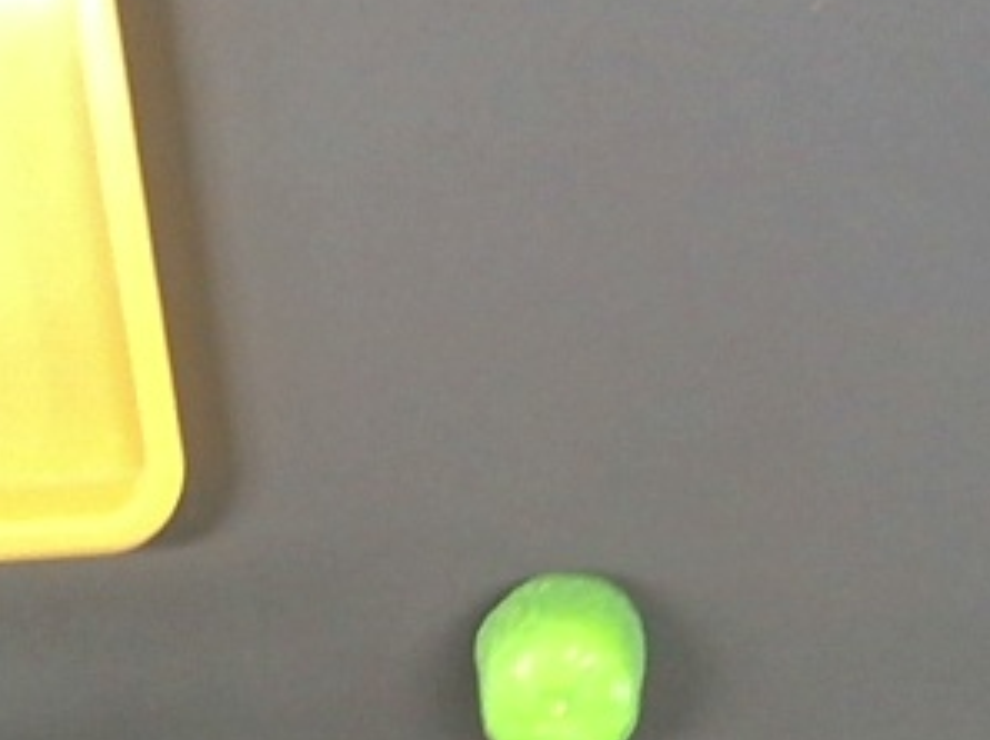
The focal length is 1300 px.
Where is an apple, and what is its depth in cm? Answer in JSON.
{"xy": [558, 671], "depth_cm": 49.5}
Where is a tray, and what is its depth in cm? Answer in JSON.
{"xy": [148, 355], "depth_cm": 50.8}
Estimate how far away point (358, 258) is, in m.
0.525
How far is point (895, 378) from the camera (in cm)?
53.2
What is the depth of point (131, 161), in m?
0.488
